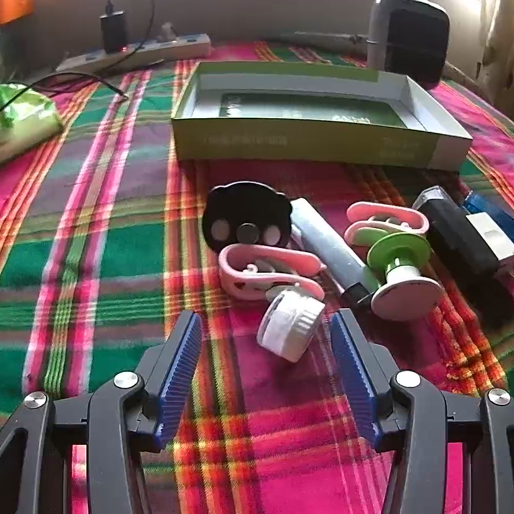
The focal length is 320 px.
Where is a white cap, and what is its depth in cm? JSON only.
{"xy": [290, 323], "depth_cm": 11.6}
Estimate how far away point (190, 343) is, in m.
0.10
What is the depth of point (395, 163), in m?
0.24
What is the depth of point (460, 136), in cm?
21.8
